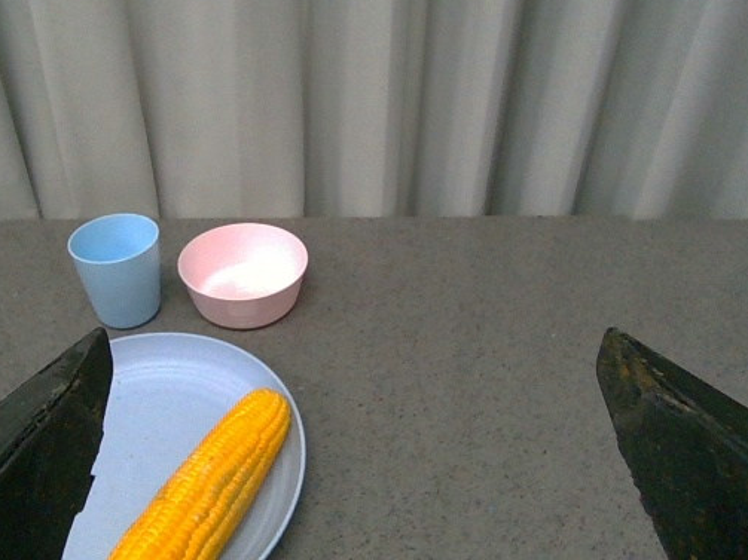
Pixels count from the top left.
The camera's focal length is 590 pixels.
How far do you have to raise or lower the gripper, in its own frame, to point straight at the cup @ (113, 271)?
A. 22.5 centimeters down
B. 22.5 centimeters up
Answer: A.
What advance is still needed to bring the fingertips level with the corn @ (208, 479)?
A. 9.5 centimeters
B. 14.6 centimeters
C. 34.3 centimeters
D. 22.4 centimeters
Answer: B.
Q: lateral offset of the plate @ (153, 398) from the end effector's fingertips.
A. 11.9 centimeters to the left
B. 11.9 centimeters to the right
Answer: A.
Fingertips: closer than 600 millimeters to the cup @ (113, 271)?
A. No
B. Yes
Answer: B.
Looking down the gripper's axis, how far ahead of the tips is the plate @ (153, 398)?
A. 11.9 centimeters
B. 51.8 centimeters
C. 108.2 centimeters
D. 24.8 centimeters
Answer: D.
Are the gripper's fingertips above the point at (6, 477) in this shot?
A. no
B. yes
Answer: B.
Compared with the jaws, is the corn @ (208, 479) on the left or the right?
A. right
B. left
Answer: B.
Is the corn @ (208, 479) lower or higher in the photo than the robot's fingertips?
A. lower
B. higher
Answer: A.
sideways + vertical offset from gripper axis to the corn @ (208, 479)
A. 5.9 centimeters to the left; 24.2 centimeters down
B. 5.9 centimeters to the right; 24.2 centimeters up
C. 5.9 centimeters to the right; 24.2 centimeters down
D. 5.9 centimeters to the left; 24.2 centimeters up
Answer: A.
